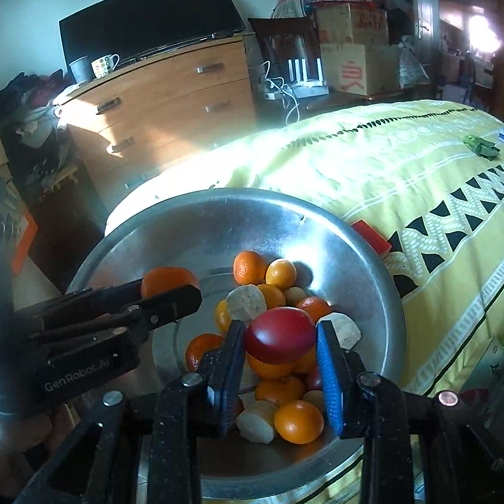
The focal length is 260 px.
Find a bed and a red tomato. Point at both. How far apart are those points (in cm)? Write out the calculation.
Bed: at (432, 174), depth ≈ 42.8 cm
Red tomato: at (280, 340), depth ≈ 10.7 cm
Difference across the image ≈ 36.6 cm
Depth difference = 42.8 − 10.7 = 32.1 cm
Distance = √(difference across the image² + depth difference²) = √(36.6² + 32.1²) = 48.7 cm
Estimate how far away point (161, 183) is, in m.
0.461
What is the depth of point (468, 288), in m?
0.263
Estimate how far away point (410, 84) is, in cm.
134.0
